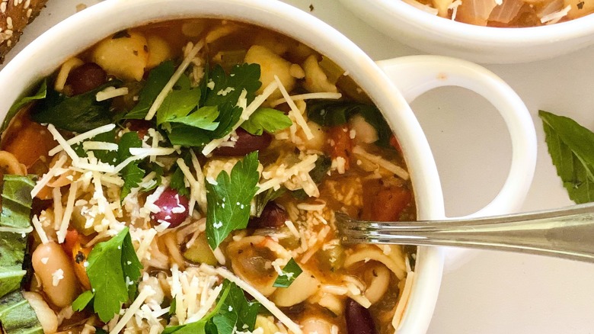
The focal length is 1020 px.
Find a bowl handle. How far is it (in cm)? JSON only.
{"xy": [497, 95], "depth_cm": 27.8}
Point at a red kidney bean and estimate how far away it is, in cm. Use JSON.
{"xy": [245, 144], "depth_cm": 29.2}
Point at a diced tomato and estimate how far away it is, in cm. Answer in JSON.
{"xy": [384, 201], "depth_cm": 30.2}
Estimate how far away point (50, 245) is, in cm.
28.4
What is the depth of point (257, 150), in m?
0.295
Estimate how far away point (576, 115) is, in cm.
33.4
